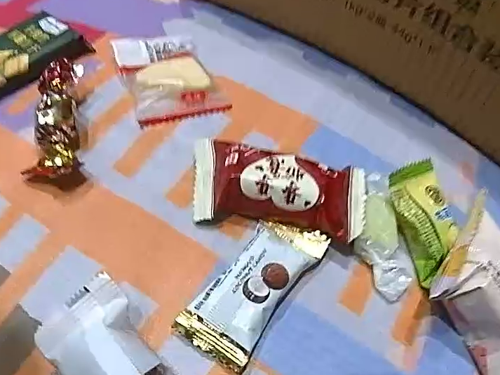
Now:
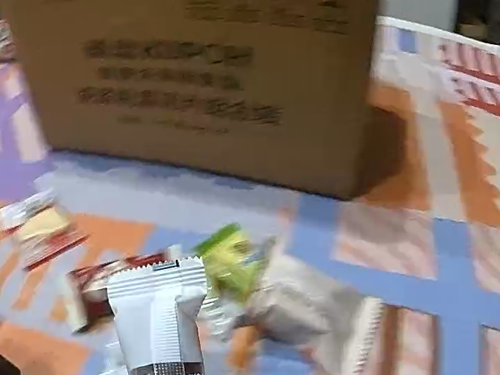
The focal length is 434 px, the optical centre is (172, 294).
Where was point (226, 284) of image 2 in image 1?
[406, 232]
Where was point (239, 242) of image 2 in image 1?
[432, 186]
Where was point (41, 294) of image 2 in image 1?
[158, 161]
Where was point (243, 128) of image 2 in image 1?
[456, 57]
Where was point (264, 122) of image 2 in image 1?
[484, 62]
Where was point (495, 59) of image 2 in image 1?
out of view
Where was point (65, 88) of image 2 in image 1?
out of view
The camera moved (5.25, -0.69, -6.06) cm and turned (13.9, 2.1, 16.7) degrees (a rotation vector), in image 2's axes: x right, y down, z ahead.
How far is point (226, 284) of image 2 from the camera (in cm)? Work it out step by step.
Match in image 1: (406, 232)
Lens distortion: too large to triangulate
Depth ≈ 20.8 cm
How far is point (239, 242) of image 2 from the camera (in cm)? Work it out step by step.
Match in image 1: (432, 186)
Lens distortion: too large to triangulate
Depth ≈ 21.8 cm
